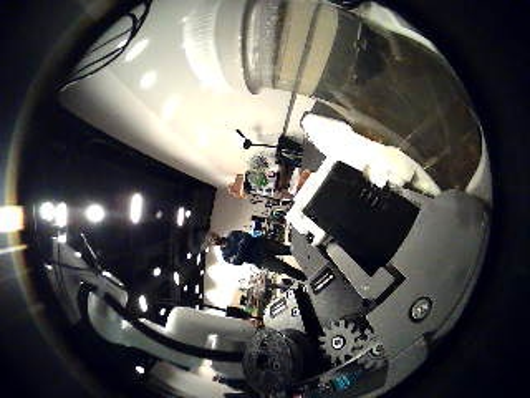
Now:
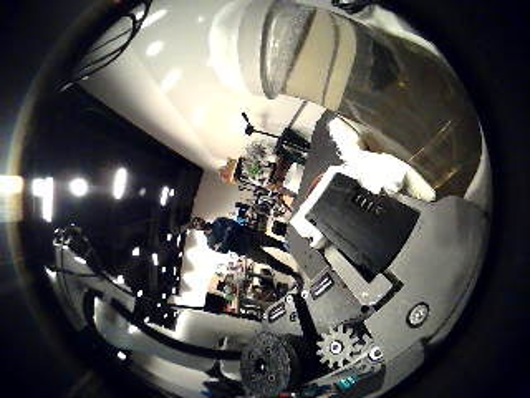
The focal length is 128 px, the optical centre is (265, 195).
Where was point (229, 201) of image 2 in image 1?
[244, 215]
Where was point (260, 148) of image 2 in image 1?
[262, 160]
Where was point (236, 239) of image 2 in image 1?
[249, 250]
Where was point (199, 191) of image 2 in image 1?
[214, 209]
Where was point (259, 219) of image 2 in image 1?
[276, 230]
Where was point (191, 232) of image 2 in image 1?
[210, 250]
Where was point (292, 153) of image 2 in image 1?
[293, 159]
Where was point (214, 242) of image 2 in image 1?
[228, 255]
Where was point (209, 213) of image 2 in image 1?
[225, 228]
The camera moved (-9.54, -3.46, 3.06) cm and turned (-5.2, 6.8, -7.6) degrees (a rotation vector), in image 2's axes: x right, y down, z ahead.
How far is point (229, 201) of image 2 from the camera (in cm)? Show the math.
Same point in image 1: (244, 215)
Lens distortion: small
With the camera's turn undone = (244, 215) rotated by (5.2, -6.8, 7.6) degrees = (227, 200)
Parallax in x = 227 − 229 = -2 px, too small to triangulate
Estimated depth ≈ 568.1 cm
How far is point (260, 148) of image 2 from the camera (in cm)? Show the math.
Same point in image 1: (262, 160)
Lens distortion: small
With the camera's turn undone = (262, 160) rotated by (5.2, -6.8, 7.6) degrees = (252, 146)
Parallax in x = 252 − 260 = -8 px, too small to triangulate
Estimated depth ≈ 146.4 cm
